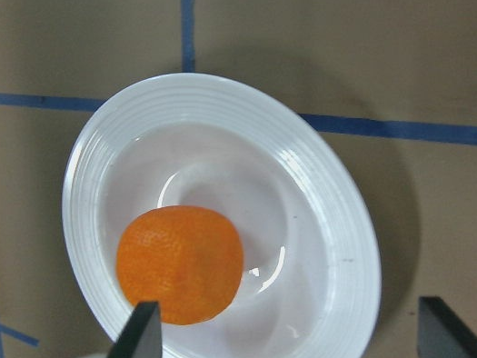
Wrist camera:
- Before I pick it up, is the orange wider than 0.1 metres? True or false?
- False.
- What depth does the camera see the orange at?
- 0.234 metres.
